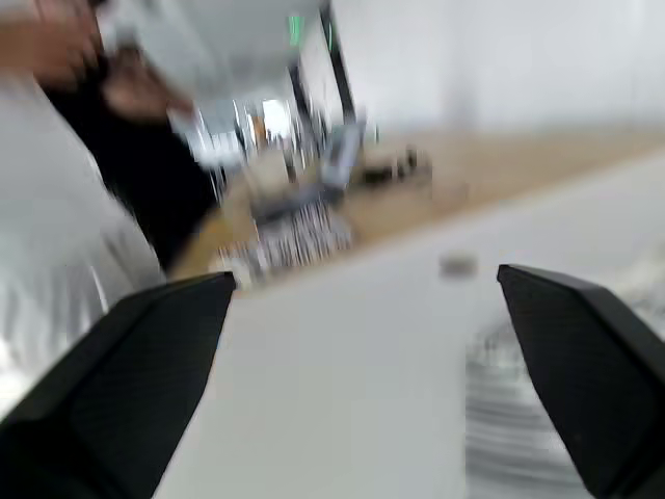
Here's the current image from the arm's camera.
Answer this for the image: the point at (x=565, y=367) closer to the camera than the T-shirt at (x=520, y=438)?
=> Yes
Determine whether the point at (x=493, y=406) is positioned farther from the camera than the point at (x=587, y=384).
=> Yes
Depth comparison between the point at (x=467, y=373) and the point at (x=176, y=292): which is farther?
=> The point at (x=467, y=373)
Which is the closer of the two, the point at (x=150, y=359) or the point at (x=450, y=450)?
=> The point at (x=150, y=359)
So how far is the T-shirt at (x=520, y=438) from the point at (x=587, y=384) in millimetres? A rough figure will do.
=> Approximately 198 millimeters
Between the point at (x=493, y=406) and the point at (x=176, y=292), how far is it in millimetres? A rough figure will do.
=> Approximately 254 millimeters
